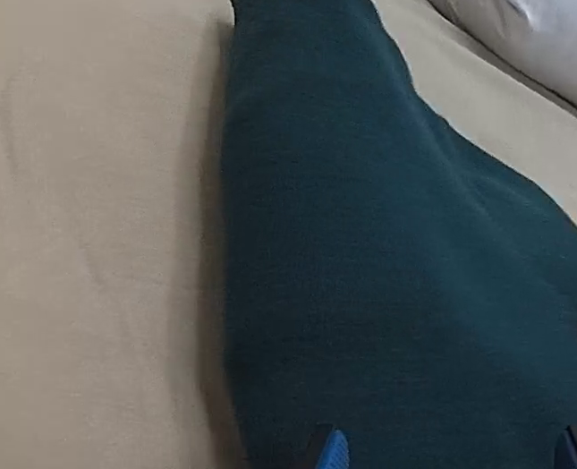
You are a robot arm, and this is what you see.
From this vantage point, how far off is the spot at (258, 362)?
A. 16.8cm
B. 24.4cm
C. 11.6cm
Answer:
A
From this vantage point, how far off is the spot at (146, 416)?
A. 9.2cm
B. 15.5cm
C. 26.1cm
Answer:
B
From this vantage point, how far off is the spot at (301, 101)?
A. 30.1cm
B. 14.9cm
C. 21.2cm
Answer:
C
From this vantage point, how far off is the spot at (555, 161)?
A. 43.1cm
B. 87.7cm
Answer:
A
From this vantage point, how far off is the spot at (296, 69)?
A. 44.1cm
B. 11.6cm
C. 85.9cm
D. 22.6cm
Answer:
D
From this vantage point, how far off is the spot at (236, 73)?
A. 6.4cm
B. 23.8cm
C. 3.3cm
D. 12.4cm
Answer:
B
